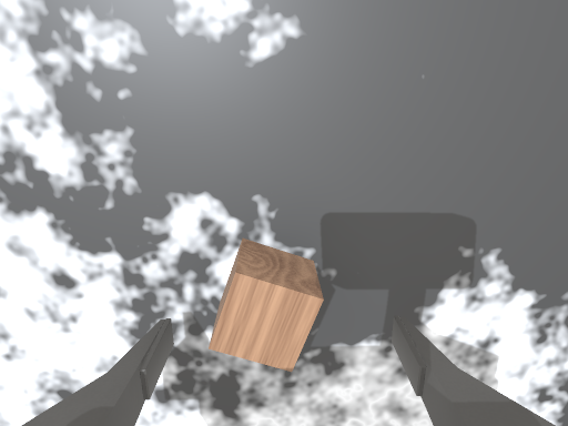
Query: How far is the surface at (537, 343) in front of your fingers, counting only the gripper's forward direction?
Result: 0.9in
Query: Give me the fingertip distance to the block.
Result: 1.1in
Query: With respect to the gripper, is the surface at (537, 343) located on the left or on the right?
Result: right
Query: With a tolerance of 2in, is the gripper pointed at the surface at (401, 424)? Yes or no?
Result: no
